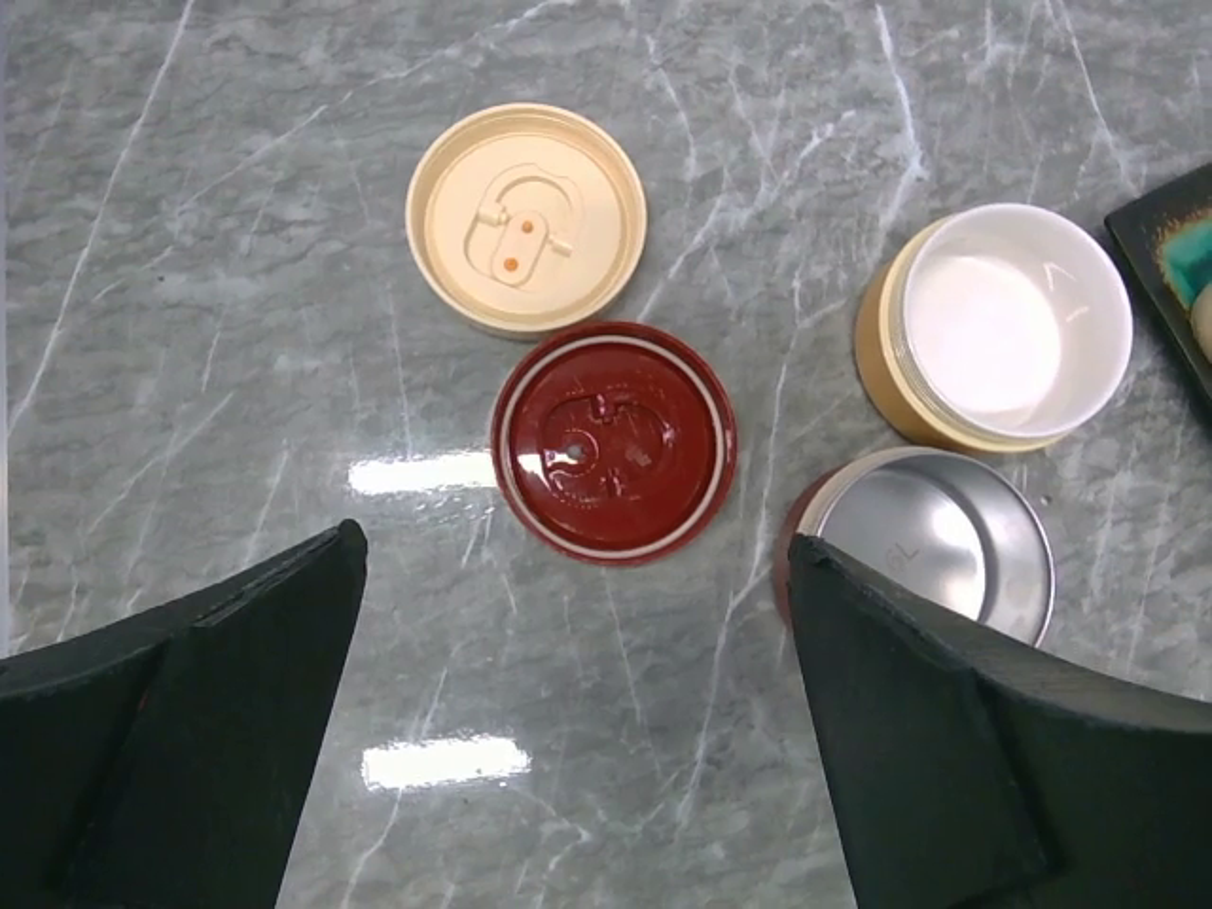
Prompt: How wide do my fingers need to spread to hold the red lid at pixel column 612, row 421 (m)? Digits only.
Response: 0.12

Prompt: From the steel bowl at pixel column 928, row 516, how far is the red lid at pixel column 612, row 421 (m)? Digits only.
Response: 0.16

